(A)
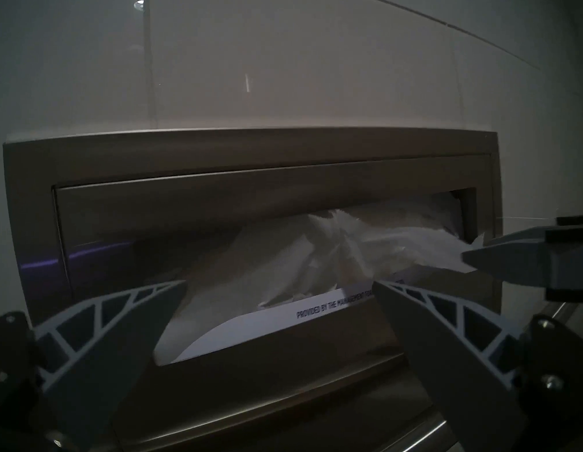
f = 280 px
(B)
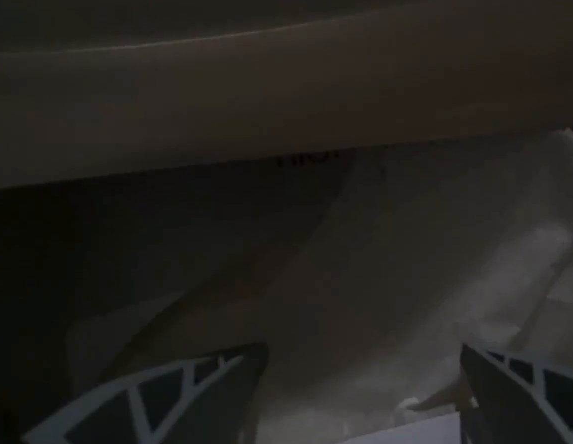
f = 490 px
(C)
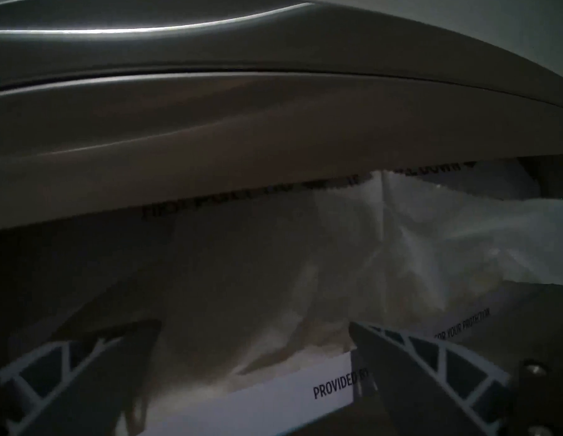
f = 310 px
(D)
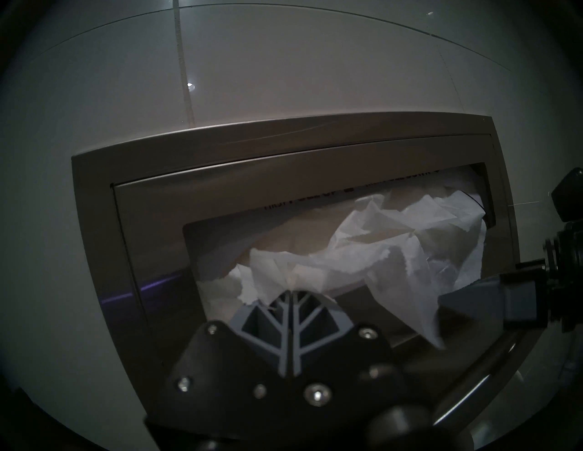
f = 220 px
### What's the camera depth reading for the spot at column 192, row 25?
The spot at column 192, row 25 appears at a camera distance of 14.2 centimeters.

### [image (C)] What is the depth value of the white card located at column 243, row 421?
Looking through the camera, the white card located at column 243, row 421 is about 9.6 centimeters away.

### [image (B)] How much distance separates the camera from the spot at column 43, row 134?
From the lens, the spot at column 43, row 134 is about 7.6 centimeters away.

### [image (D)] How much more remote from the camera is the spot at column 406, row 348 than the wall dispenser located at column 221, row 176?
The spot at column 406, row 348 is farther from the camera than the wall dispenser located at column 221, row 176 by 6.0 centimeters.

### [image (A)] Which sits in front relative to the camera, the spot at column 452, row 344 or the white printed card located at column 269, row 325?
Looking at the spot at column 452, row 344 and the white printed card located at column 269, row 325, the camera sits closer to the spot at column 452, row 344.

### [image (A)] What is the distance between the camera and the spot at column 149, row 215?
Measured from the camera, the spot at column 149, row 215 is 14.7 centimeters away.

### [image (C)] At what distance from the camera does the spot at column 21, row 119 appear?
The spot at column 21, row 119 is at a depth of 5.9 centimeters.

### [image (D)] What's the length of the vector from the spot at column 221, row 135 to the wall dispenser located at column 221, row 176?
The actual distance between the spot at column 221, row 135 and the wall dispenser located at column 221, row 176 is close to 2.8 centimeters.

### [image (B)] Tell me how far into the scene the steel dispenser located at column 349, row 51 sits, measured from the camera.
The steel dispenser located at column 349, row 51 sits 8.4 centimeters from the camera.

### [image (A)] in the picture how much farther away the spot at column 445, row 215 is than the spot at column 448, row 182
The front-to-back separation from the spot at column 448, row 182 back to the spot at column 445, row 215 is 4.9 centimeters.

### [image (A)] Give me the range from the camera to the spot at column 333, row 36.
From the look of it, the spot at column 333, row 36 is 20.0 centimeters from the camera.

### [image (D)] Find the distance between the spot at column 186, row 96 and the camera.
The depth of the spot at column 186, row 96 is 14.0 centimeters.

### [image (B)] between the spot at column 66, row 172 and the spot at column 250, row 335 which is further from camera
Of the pair the spot at column 66, row 172 and the spot at column 250, row 335, the one farther out is the spot at column 250, row 335.

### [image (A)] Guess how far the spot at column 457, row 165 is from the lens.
The z-distance from the camera to the spot at column 457, row 165 is 26.5 centimeters.

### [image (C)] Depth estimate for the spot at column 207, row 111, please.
The camera sees the spot at column 207, row 111 at a depth of 7.9 centimeters.

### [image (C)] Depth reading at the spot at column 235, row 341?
From where the picture was taken, the spot at column 235, row 341 is about 10.0 centimeters away.

